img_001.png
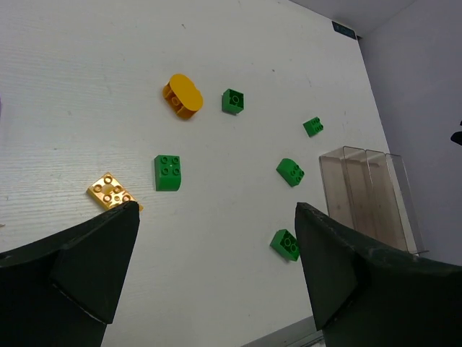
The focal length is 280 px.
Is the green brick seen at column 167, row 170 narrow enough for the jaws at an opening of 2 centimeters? no
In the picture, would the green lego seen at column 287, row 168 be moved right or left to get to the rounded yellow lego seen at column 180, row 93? left
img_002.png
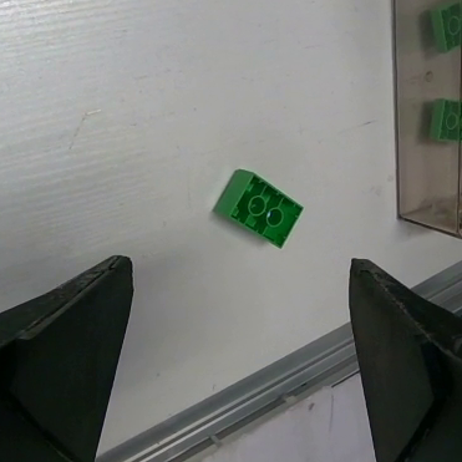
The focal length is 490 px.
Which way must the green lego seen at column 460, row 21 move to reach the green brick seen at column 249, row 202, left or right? left
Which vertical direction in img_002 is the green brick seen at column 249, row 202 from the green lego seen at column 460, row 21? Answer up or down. down
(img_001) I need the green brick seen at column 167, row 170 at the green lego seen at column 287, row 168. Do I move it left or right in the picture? right
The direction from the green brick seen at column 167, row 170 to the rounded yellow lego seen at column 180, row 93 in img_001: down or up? up
